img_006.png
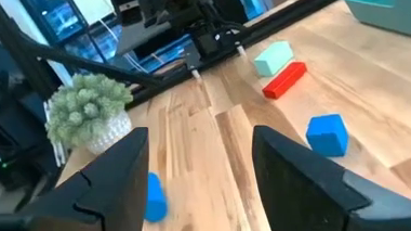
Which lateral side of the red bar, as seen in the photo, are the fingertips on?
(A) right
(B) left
B

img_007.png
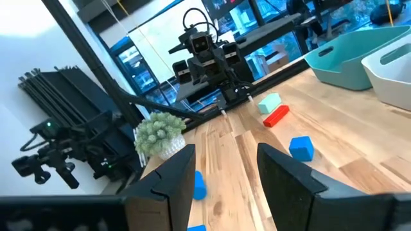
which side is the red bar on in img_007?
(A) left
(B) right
B

